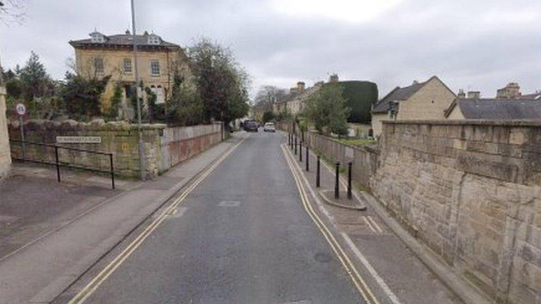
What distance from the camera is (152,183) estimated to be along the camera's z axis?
575 inches

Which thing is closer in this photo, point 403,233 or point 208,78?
point 403,233

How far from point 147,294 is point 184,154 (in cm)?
1747

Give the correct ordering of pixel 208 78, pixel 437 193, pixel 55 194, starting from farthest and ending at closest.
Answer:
1. pixel 208 78
2. pixel 55 194
3. pixel 437 193

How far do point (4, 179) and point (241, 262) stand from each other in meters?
10.0

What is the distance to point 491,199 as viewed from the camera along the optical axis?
5582 millimetres

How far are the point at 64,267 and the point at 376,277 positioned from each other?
17.1ft

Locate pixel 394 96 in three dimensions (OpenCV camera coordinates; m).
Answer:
(17.53, -7.92, 54.00)

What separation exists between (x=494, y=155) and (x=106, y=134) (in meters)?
13.9

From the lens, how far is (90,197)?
11625 mm

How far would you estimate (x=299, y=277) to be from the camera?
20.6ft

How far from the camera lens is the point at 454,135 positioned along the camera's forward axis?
689cm

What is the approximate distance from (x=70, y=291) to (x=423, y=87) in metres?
48.8

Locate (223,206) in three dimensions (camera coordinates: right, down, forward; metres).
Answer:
(-1.39, 1.61, 11.20)

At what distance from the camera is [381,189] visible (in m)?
11.8

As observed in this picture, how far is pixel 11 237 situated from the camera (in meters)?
7.93

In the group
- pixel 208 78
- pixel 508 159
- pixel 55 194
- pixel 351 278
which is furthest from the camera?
pixel 208 78

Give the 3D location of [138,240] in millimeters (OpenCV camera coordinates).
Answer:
(-2808, 1880, 8141)

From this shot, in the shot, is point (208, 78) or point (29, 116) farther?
point (208, 78)

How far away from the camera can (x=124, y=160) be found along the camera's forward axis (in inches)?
602

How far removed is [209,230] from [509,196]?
19.8ft

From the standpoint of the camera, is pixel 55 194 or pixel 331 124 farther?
pixel 331 124

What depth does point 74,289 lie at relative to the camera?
571 cm
